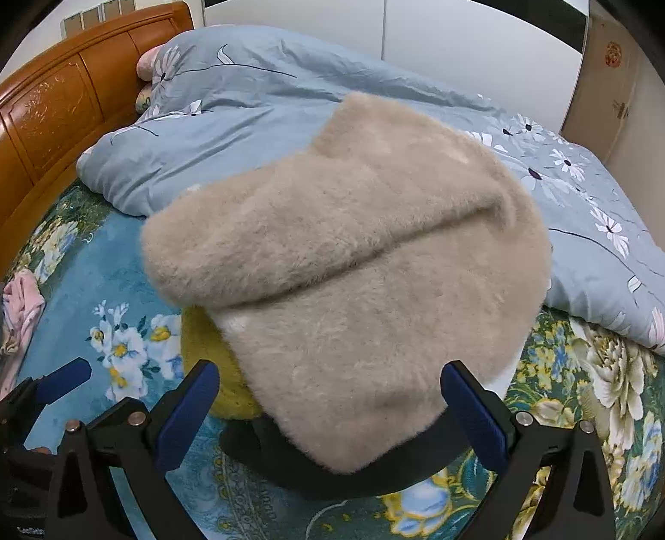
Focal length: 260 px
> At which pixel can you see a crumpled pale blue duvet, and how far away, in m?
(252, 100), 0.521 m
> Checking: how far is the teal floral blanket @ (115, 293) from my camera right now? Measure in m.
0.261
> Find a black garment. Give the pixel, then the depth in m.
(352, 485), 0.118 m
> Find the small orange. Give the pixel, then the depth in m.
Not found.
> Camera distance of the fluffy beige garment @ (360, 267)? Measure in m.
0.127
